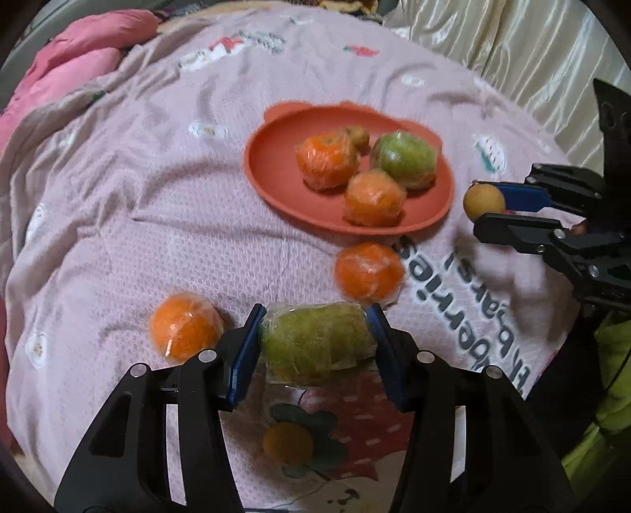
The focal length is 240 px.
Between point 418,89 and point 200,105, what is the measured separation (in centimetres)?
25.5

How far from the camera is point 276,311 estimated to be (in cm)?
10.4

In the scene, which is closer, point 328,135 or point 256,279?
point 256,279

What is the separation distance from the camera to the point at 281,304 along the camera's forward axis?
12.0 cm

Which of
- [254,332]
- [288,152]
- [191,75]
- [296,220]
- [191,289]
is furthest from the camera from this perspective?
[191,75]

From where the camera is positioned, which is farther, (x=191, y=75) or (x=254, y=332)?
(x=191, y=75)

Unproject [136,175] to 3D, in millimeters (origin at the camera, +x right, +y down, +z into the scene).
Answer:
(-146, -63, 152)

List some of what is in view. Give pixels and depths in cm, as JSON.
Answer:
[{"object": "wrapped green fruit", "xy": [404, 160], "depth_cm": 15.0}, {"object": "plate", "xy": [276, 174], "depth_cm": 16.6}, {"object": "plastic-wrapped green fruit", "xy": [316, 343], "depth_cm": 8.6}]

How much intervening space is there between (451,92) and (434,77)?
46mm

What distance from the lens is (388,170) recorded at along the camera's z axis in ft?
0.51

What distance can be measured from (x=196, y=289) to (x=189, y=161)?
9.5 cm

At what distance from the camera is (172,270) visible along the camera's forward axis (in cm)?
13.4

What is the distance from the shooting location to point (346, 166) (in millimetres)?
153

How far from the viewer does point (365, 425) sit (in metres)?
0.11

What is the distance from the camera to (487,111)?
0.868ft

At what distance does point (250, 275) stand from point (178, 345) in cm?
6.0

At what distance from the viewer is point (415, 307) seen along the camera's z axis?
14.1 cm

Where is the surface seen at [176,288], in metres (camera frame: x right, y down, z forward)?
(-0.084, 0.022, 0.130)
